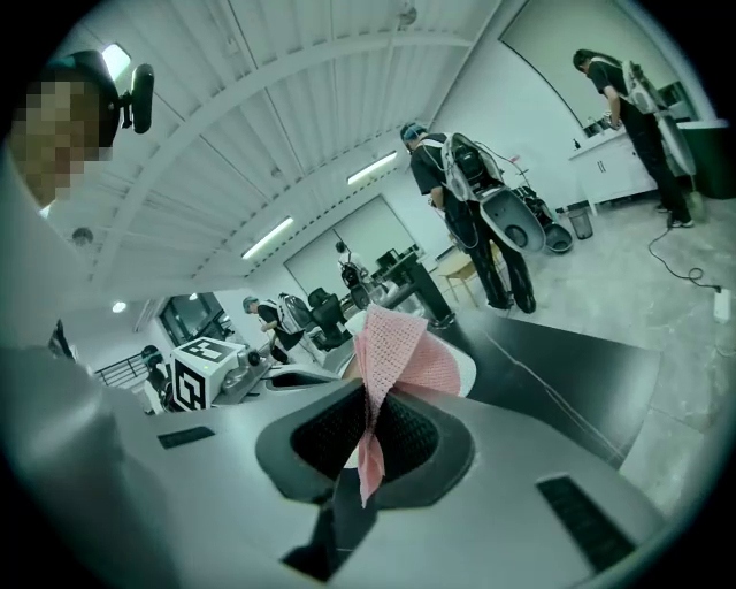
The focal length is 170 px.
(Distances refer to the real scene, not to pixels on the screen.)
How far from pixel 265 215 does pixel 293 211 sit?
77.1 cm

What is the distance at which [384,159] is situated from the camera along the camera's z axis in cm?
297.4

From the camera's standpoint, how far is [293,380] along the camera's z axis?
18.4 cm

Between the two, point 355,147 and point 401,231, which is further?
point 401,231

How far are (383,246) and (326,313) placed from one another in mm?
2958

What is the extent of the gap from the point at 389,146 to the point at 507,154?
2.40 m

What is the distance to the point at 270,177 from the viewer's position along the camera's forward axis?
2.11m

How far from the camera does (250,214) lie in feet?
8.17

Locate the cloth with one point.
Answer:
(390, 351)

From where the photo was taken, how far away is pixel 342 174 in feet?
10.67

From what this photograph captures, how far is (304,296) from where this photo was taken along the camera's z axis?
4.53 m

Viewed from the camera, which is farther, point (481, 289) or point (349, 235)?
point (349, 235)

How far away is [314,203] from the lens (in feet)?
11.85

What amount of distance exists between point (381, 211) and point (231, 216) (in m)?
3.60

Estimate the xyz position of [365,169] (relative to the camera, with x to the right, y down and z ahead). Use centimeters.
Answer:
(-7.8, -237.7, 296.0)

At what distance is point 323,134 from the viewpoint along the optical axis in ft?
6.40

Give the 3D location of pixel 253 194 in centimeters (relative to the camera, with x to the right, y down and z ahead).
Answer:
(-177.9, -149.2, 217.0)

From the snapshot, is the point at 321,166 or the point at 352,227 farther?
the point at 352,227
